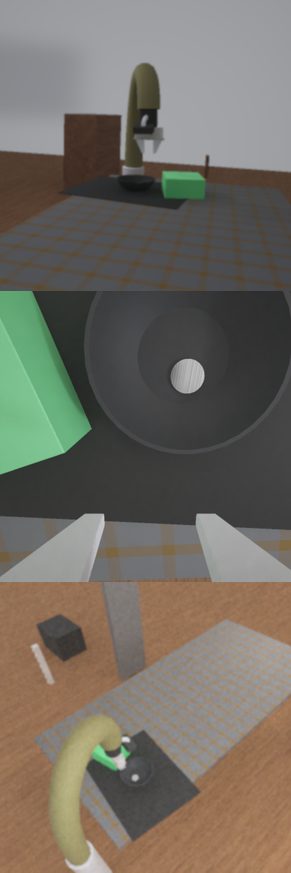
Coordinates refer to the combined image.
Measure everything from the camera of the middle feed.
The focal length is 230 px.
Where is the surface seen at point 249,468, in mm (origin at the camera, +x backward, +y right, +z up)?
(-193, 90, -28)

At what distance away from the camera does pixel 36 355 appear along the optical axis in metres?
0.140

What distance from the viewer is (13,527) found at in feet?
0.738

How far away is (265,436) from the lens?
0.184 m

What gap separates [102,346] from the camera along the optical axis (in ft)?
0.486

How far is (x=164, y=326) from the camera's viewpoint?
0.162 meters

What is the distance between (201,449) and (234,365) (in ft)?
0.220

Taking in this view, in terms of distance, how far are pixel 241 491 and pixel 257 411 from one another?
0.085 metres

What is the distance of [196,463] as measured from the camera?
0.194 meters

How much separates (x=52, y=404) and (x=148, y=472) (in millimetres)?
98

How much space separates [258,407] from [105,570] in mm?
213

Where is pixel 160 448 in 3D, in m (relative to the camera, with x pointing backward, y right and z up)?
(-0.153, 0.010, -0.008)

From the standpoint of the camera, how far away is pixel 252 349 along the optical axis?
0.153 m

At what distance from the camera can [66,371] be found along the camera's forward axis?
17.8cm

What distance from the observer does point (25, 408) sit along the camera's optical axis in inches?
5.04

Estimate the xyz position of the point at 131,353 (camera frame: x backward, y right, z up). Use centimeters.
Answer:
(-16.5, -1.0, 6.0)
